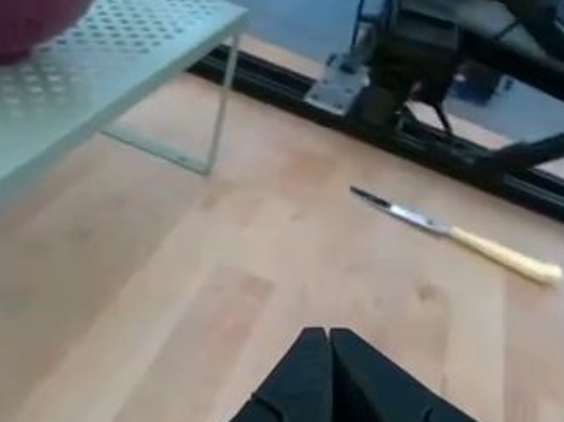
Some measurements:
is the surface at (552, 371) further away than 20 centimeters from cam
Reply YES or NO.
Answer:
YES
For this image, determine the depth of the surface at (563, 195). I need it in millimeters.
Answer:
666 millimeters
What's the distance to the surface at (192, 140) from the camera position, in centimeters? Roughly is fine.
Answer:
56 centimeters
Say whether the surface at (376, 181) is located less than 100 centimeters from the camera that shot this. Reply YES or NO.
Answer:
YES
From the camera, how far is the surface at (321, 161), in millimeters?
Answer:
596 millimeters
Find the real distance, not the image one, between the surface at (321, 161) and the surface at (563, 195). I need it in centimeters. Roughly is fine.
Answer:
30 centimeters
